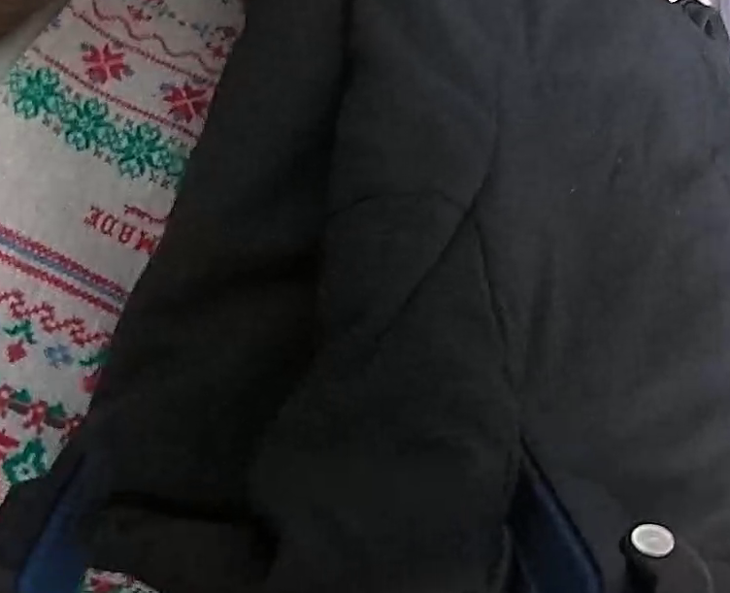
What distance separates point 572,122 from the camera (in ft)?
0.568

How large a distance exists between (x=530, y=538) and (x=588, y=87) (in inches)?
5.78

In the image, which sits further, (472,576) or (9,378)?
(9,378)

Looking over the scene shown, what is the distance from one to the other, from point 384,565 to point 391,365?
0.033 m

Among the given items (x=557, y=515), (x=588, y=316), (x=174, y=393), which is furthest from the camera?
(x=588, y=316)

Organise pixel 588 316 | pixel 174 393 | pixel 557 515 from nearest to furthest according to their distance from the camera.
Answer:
pixel 557 515 < pixel 174 393 < pixel 588 316

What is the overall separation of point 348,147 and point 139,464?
0.253 feet

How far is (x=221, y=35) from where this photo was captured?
0.631 ft

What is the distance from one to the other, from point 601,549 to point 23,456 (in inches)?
4.90

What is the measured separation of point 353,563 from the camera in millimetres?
87

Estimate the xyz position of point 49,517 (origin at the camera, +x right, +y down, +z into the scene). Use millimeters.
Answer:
(-45, 33, 75)

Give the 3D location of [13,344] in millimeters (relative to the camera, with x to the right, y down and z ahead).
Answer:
(-86, 12, 129)

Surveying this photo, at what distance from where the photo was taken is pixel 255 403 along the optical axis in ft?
0.386

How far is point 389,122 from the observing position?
0.125 metres

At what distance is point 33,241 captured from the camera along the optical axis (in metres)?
0.138

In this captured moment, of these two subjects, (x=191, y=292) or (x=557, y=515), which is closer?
(x=557, y=515)

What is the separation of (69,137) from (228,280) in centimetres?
7.3

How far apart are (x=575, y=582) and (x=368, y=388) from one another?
46mm

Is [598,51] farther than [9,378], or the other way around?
[598,51]

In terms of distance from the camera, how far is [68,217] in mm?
146

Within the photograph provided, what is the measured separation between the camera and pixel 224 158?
0.433ft

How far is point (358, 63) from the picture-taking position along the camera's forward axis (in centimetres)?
13.3

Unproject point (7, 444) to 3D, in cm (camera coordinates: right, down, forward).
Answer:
(-8.4, 3.6, 12.2)
